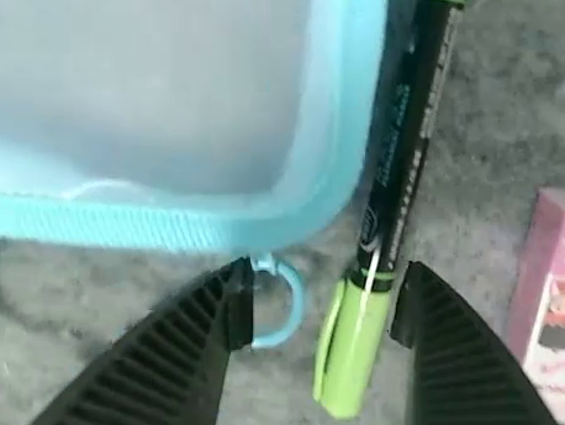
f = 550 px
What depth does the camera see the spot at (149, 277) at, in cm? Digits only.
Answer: 15.6
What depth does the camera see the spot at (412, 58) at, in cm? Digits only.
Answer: 12.5
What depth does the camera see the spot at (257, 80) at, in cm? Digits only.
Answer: 13.6
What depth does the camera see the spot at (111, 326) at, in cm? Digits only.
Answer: 16.2
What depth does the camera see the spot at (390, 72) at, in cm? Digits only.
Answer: 13.4
